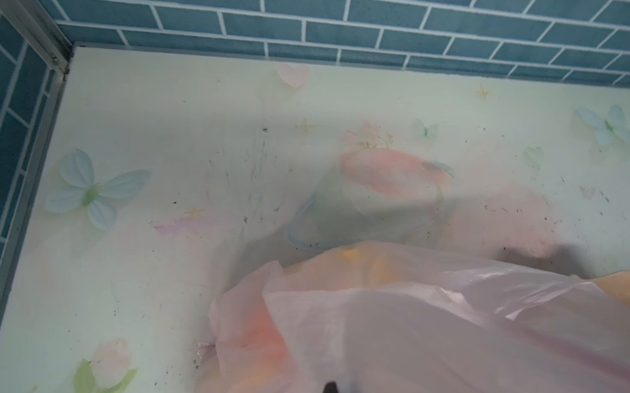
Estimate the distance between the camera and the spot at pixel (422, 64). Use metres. 0.550 m
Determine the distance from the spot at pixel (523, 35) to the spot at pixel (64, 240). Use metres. 0.744 m
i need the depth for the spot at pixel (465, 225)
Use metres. 0.411 m
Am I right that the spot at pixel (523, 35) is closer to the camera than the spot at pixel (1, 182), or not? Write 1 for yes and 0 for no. 0
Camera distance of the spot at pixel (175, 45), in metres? 0.518 m
